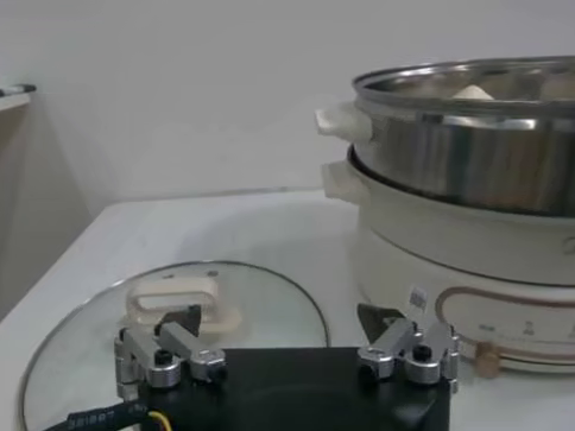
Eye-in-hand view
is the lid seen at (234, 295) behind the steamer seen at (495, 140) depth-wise Yep.
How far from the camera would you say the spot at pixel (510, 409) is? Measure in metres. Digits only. 0.303
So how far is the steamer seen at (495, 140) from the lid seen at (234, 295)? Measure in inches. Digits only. 11.6
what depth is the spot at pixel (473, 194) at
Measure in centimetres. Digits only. 27.6
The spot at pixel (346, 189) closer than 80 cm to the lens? Yep.
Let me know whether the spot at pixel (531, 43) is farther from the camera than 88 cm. Nope.
